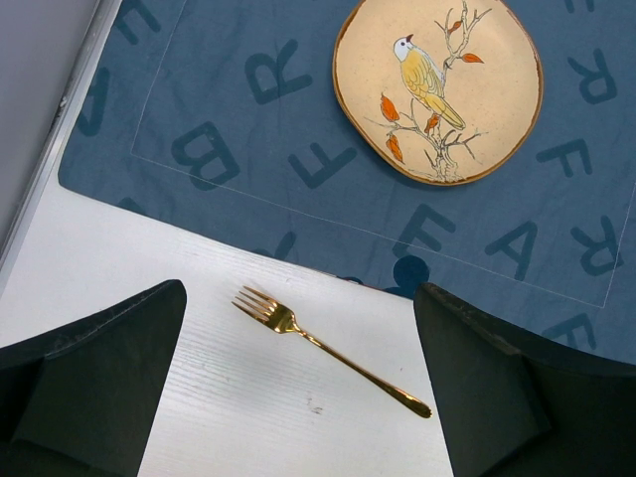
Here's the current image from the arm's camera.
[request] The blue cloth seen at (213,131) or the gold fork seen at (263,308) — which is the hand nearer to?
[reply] the gold fork
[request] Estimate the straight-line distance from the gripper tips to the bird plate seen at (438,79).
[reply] 30.7 centimetres
